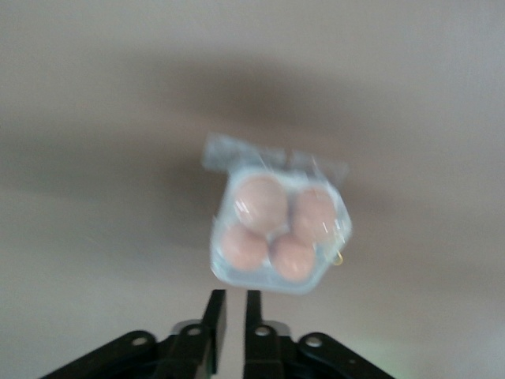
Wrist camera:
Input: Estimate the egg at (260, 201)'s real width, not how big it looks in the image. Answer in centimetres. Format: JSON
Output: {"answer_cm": 4.4}
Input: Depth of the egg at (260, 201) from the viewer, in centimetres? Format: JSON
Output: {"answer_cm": 24.3}
